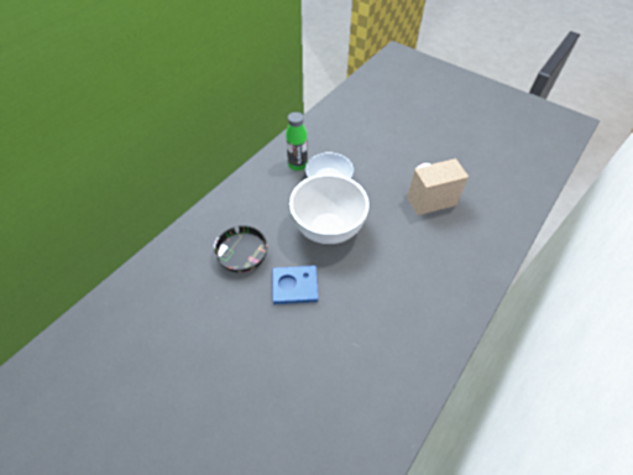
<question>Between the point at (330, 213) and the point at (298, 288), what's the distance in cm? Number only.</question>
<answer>19</answer>
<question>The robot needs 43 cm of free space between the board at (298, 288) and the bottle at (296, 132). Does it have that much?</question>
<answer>No.</answer>
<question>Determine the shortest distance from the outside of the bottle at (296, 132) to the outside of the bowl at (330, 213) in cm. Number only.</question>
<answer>9</answer>
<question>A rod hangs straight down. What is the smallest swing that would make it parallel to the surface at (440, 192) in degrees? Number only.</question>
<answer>0</answer>
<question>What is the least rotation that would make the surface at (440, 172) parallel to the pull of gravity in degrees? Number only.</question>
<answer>90</answer>
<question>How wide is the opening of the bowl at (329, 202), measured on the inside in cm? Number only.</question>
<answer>14</answer>
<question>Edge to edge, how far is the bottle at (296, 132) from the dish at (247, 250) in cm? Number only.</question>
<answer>19</answer>
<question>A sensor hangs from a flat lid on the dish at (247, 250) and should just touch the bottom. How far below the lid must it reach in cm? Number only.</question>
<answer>2</answer>
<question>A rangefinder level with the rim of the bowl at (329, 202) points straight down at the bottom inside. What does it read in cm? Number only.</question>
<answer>7</answer>
